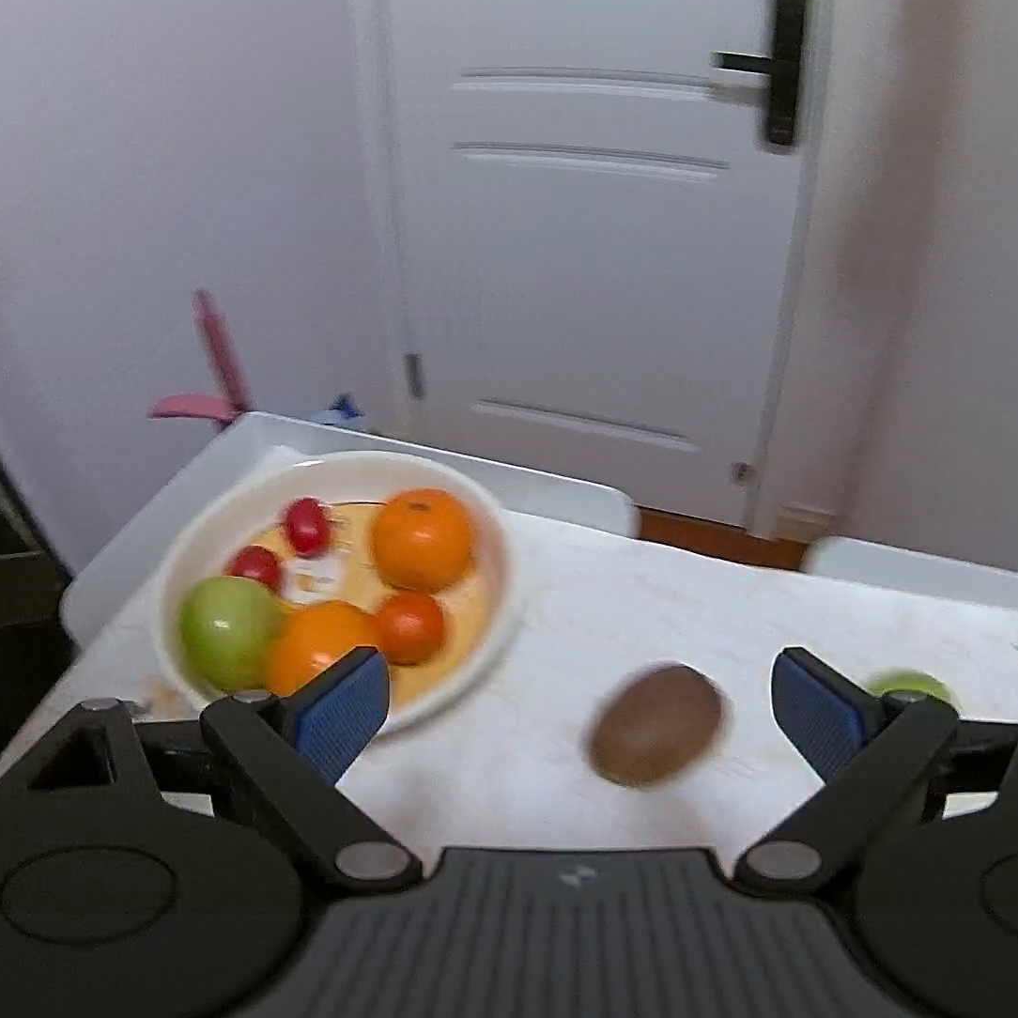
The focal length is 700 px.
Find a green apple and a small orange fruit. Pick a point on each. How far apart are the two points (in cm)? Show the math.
Green apple: at (229, 616), depth ≈ 29.1 cm
Small orange fruit: at (412, 624), depth ≈ 31.6 cm
Gap across the image ≈ 8.3 cm
Depth gap = 31.6 - 29.1 = 2.5 cm
Distance = √(gap across the image² + depth gap²) = √(8.3² + 2.5²) = 8.7 cm
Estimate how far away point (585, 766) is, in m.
0.297
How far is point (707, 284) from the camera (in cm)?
117.6
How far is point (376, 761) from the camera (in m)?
0.295
